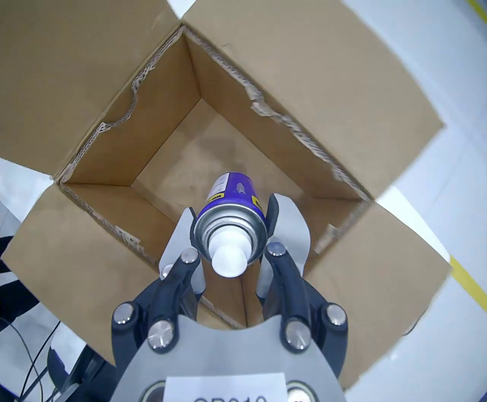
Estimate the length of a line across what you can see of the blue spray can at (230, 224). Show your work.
Physical size ≈ 4.1 cm
Edge pixels: (194, 237), (263, 214)
Apparent size = sqrt((263 - 194)^2 + (237 - 214)^2) = 73 px
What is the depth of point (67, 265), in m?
0.21
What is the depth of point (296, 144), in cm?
23.0
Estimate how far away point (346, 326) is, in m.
0.07
